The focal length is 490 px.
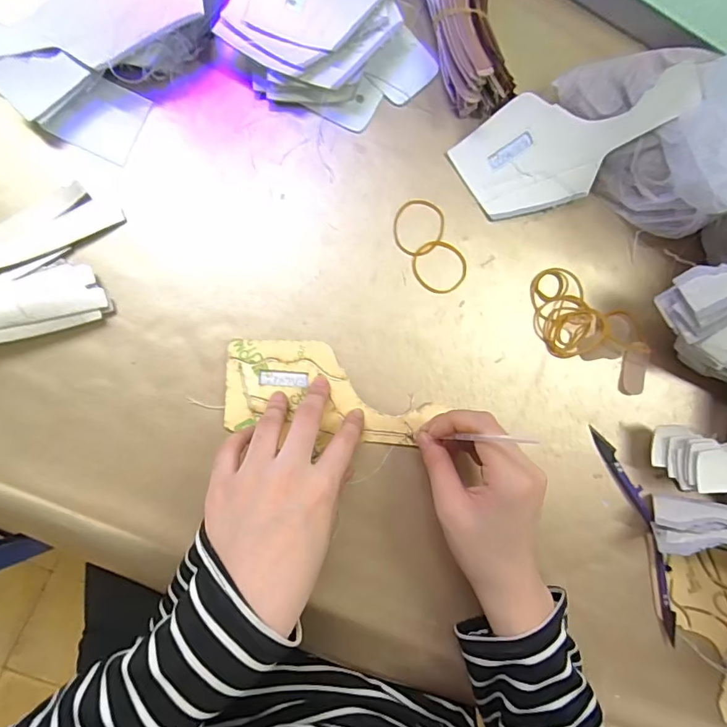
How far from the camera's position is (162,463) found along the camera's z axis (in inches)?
13.52

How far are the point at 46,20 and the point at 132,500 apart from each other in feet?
1.05

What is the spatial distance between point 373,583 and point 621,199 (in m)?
0.36

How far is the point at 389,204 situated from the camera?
37.6 cm

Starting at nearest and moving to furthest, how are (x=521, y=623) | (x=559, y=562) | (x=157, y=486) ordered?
(x=521, y=623) → (x=157, y=486) → (x=559, y=562)

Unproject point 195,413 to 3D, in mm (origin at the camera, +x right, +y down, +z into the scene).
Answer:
(-119, 35, 349)

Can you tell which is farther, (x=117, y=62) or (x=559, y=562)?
(x=559, y=562)

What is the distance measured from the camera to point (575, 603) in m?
0.39

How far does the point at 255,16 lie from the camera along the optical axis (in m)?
0.34

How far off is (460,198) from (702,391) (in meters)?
0.26

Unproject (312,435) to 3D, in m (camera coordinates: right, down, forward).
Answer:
(-0.032, 0.045, 0.309)

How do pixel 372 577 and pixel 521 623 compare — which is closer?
pixel 521 623

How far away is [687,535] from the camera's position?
356mm

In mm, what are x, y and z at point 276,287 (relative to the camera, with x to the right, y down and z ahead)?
(-63, -55, 361)

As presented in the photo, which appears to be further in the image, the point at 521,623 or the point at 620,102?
the point at 620,102

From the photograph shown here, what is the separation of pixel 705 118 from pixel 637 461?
249mm

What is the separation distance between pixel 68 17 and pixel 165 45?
0.200 ft

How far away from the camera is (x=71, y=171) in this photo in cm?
34.5

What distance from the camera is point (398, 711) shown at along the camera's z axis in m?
0.36

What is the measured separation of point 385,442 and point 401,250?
0.15 meters

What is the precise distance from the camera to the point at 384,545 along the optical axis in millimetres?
368

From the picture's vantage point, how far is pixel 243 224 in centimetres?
36.1

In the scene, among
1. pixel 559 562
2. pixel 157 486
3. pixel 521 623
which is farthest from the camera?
pixel 559 562
